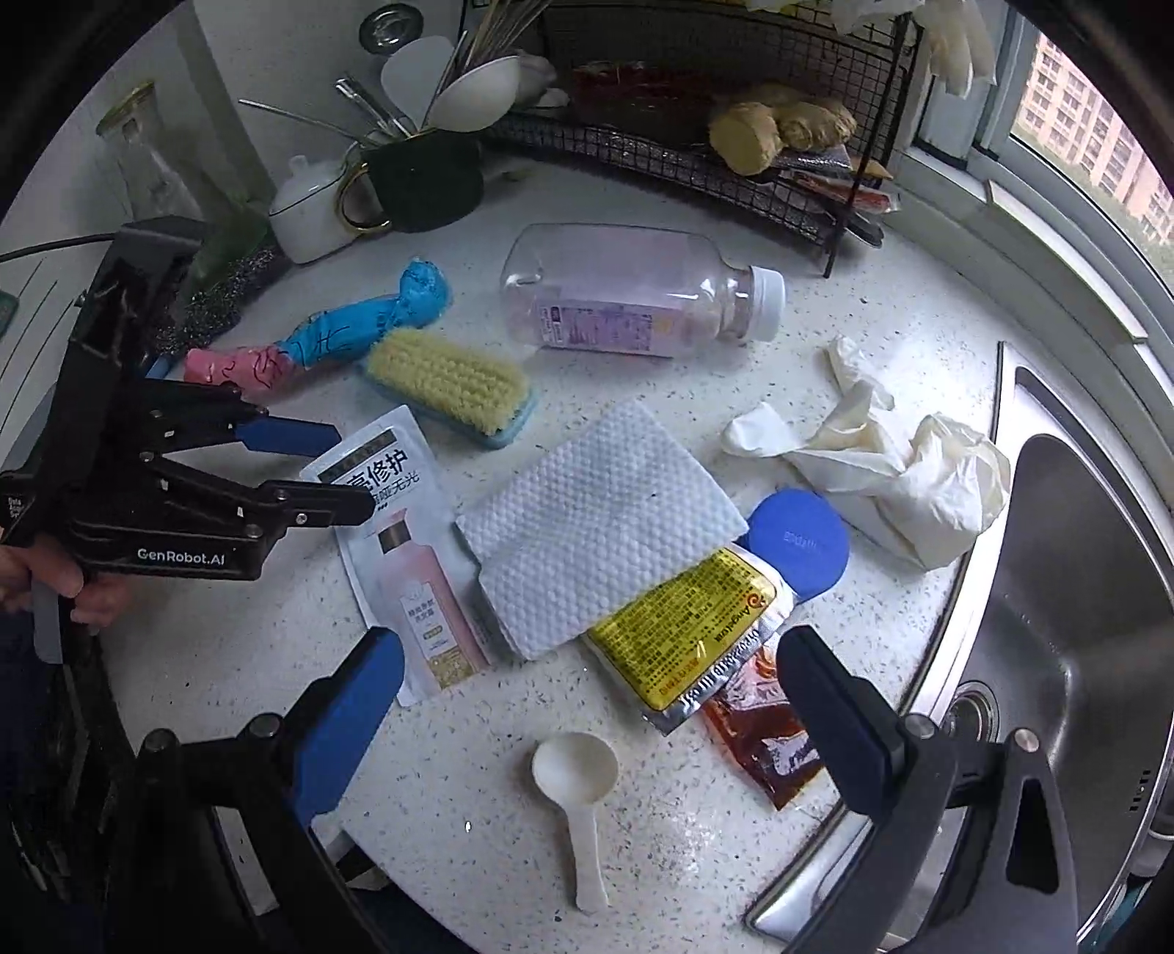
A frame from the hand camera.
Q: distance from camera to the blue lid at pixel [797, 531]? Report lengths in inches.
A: 6.1
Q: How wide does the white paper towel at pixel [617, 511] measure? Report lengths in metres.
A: 0.095
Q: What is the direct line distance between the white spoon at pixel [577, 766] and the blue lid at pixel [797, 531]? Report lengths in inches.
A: 4.6
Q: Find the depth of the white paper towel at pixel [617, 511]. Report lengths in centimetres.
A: 17.2
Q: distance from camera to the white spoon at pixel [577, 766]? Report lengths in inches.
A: 5.4
